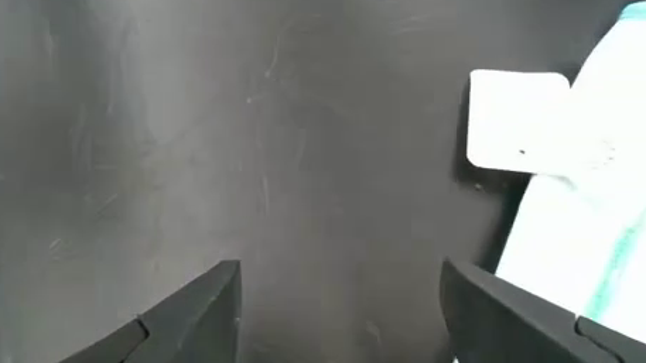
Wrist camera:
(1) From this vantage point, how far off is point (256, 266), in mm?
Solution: About 156 mm.
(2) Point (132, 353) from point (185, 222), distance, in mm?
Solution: About 101 mm.
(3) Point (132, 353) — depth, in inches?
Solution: About 2.4 in.
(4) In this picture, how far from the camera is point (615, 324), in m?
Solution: About 0.150 m.
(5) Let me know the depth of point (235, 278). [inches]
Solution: About 3.8 in.
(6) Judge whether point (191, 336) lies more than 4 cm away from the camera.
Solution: Yep.
